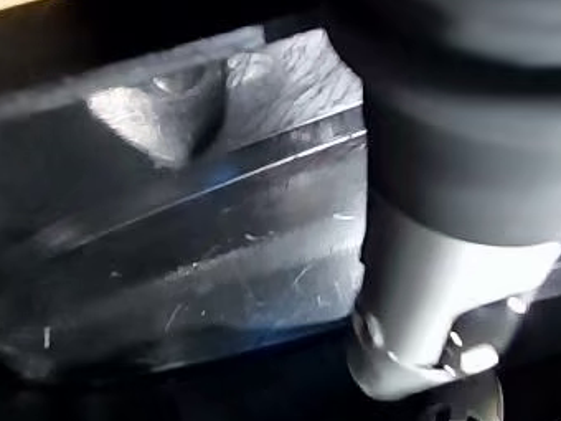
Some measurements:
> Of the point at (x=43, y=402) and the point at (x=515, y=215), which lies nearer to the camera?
the point at (x=515, y=215)
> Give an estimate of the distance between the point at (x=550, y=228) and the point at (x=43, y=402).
152 millimetres
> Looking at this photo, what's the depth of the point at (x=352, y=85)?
126 millimetres
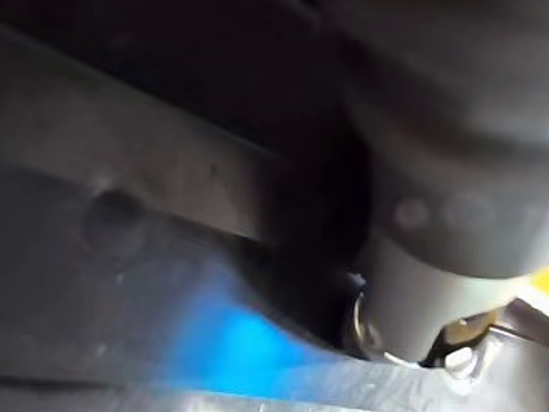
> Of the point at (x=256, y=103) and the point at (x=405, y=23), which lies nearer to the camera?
the point at (x=405, y=23)
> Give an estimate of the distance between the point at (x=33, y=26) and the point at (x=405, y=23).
76 millimetres
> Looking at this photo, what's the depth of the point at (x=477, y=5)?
62 millimetres
